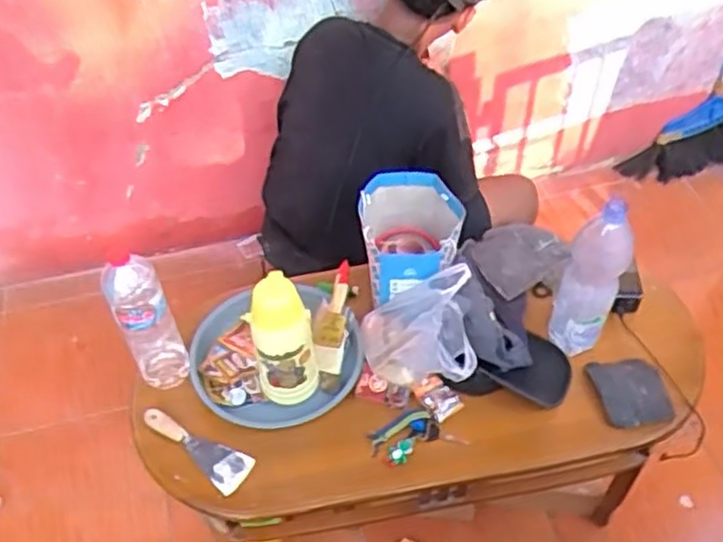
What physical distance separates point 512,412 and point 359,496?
281 millimetres

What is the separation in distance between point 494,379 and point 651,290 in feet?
1.141

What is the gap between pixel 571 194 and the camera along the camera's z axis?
7.162 feet

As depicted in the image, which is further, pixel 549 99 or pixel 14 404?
pixel 549 99

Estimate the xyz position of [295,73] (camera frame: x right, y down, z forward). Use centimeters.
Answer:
(-13.9, -41.0, 156.4)

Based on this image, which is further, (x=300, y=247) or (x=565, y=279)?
(x=300, y=247)

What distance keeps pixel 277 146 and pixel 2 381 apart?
0.866 meters

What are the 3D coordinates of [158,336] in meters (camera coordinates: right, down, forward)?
(-0.309, 0.100, 1.125)

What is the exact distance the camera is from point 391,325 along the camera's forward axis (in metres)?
1.201

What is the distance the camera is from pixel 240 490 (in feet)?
3.699

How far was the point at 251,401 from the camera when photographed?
120.4 centimetres

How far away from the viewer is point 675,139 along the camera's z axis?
2.160 metres

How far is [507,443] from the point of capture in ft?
3.857

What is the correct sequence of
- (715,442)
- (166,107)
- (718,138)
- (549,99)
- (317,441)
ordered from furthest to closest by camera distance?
(718,138), (549,99), (715,442), (166,107), (317,441)

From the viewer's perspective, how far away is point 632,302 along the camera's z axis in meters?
1.315

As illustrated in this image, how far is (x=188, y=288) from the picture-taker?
1.806 metres

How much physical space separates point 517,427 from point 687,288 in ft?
3.366

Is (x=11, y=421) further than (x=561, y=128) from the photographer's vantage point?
No

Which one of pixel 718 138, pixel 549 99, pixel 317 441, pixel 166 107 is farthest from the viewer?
pixel 718 138

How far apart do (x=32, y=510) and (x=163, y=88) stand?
0.984m

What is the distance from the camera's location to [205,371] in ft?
4.000

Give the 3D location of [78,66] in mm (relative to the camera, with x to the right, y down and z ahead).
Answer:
(-523, -378, 1377)

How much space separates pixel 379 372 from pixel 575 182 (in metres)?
1.224
